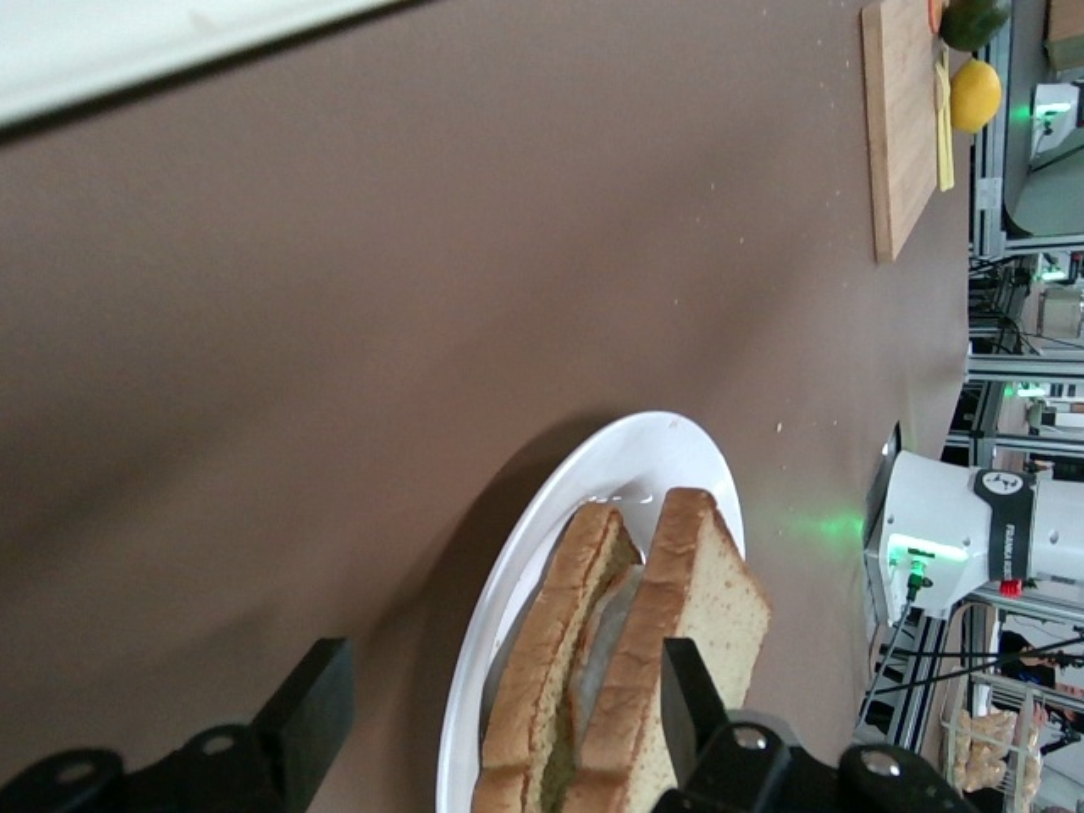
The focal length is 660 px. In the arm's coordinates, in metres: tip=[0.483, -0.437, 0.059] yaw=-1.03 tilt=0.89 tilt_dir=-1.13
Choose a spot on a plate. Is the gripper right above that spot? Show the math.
Plate: at (649, 453)
Going straight down, the gripper lands at: (360, 597)
Offset right in the picture ~ 0.137 m
Offset up in the picture ~ 0.023 m
Picture right, in the arm's axes = (cos(yaw), sin(yaw)) = (cos(-1.03), sin(-1.03)) = (0.515, -0.857)
Picture up, in the arm's axes = (-sin(yaw), cos(yaw)) = (0.857, 0.515)
Move = offset right * picture right + offset up * picture up = 0.137 * (0.515, -0.857) + 0.023 * (0.857, 0.515) = (0.090, -0.106) m
Target = tip + move = (0.483, -0.437) + (0.090, -0.106) = (0.573, -0.543) m
Distance to move = sqrt(0.090**2 + (-0.106)**2) = 0.139 m
Lined up (within 0.02 m)? 0.139 >= 0.02, so no
